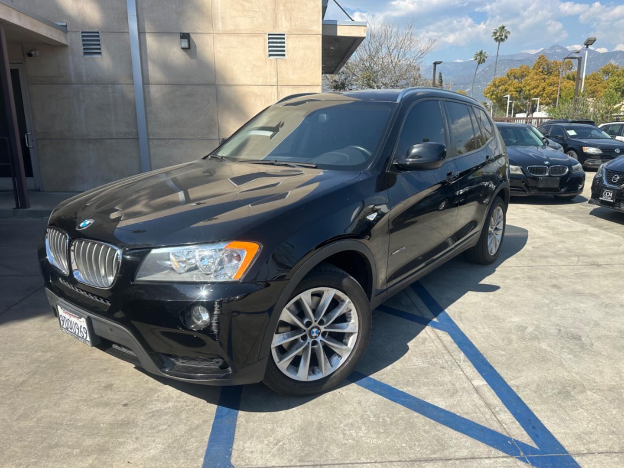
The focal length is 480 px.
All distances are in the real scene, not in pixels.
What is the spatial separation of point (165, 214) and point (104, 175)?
8.92 metres

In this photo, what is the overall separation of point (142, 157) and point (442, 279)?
25.6 feet

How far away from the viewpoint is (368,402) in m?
2.89

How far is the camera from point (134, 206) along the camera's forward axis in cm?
282

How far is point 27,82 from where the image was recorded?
10250 mm

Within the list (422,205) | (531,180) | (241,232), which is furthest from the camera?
(531,180)

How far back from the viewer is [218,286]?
2338 mm

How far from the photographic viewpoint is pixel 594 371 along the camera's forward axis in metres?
3.27

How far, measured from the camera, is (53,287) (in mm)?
2904

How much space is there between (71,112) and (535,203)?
10.1 m

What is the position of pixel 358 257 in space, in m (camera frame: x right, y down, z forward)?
(0.31, 0.15, 3.15)

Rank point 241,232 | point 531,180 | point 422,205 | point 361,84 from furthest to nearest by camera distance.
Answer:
1. point 361,84
2. point 531,180
3. point 422,205
4. point 241,232

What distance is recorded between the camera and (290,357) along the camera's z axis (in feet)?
9.00

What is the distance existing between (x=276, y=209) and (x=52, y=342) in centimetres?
226

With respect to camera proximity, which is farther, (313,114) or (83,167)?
(83,167)

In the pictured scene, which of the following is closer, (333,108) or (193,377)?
(193,377)

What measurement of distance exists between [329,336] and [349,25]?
32.5ft

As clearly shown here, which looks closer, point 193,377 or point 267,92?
point 193,377

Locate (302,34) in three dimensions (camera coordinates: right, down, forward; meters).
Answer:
(-0.21, -4.39, 10.53)

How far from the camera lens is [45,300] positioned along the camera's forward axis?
4.43 m

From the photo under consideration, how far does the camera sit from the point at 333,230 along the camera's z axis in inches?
110

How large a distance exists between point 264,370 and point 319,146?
185 cm

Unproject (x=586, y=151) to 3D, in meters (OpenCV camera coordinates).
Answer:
(8.40, -2.54, 14.70)
